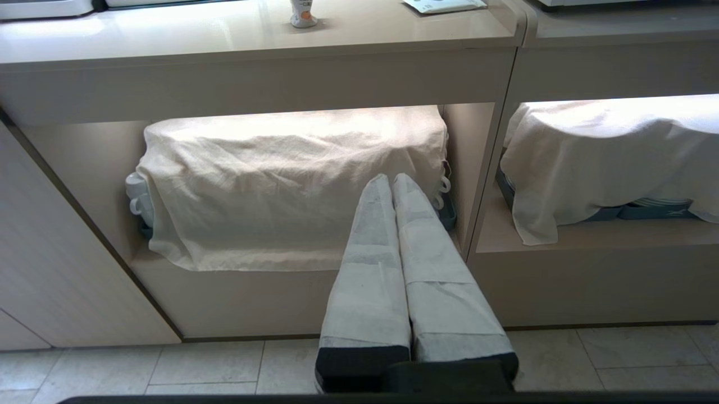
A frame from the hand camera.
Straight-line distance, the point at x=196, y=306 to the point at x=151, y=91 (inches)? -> 25.3 in
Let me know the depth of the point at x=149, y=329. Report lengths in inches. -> 41.6 in
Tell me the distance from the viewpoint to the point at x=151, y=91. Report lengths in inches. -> 22.3 in
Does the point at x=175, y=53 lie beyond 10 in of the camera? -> yep
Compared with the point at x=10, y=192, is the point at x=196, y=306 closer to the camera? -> nope
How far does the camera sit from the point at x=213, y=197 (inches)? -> 33.8 in
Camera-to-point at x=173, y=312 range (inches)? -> 40.1 in
